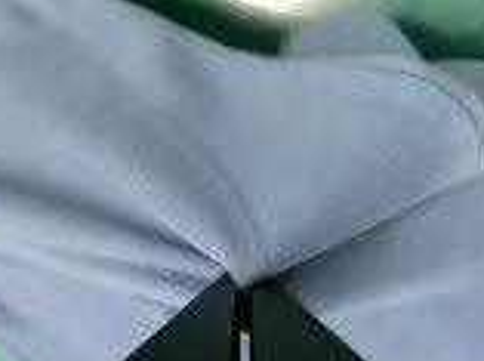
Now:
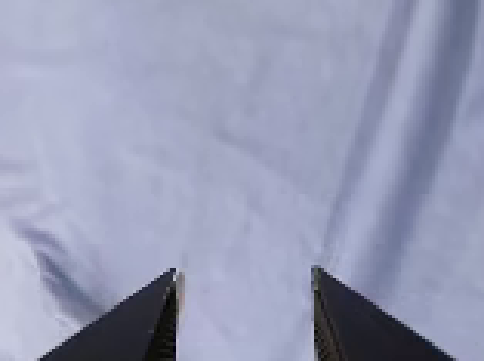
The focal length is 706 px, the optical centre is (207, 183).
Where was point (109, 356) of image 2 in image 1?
on the gripper
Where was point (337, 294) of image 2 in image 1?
on the gripper
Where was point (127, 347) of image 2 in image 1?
on the gripper
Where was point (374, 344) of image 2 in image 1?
on the gripper
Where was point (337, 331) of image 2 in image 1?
on the gripper
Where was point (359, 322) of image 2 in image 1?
on the gripper
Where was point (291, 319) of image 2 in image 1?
out of view
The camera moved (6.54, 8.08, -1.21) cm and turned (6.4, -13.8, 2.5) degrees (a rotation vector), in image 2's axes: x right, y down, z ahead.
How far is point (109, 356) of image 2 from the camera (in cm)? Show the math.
In image 1: it moves with the camera, so can't triangulate
Depth ≈ 12.0 cm
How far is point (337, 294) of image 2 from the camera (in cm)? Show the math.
In image 1: it moves with the camera, so can't triangulate
Depth ≈ 14.7 cm
